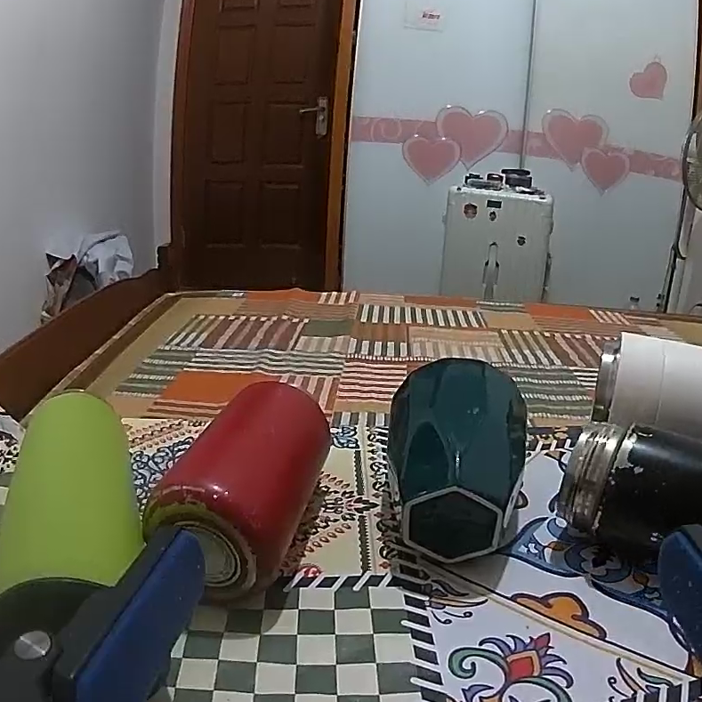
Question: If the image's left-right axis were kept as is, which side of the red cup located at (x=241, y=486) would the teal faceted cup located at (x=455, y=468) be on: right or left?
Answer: right

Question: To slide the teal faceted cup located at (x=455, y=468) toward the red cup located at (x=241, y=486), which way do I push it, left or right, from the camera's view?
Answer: left

